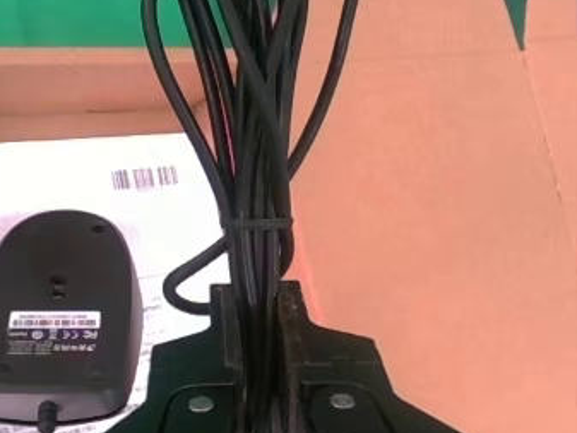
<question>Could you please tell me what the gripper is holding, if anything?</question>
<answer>The gripper is holding a bundle of black cable.</answer>
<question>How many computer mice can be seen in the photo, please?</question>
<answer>There is one computer mouse in the photo.</answer>
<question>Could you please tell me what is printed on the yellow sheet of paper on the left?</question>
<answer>The sheet of paper on the left is actually white rather than yellow, and it has barcodes printed on it.</answer>
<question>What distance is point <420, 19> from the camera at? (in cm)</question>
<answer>40.7 cm</answer>
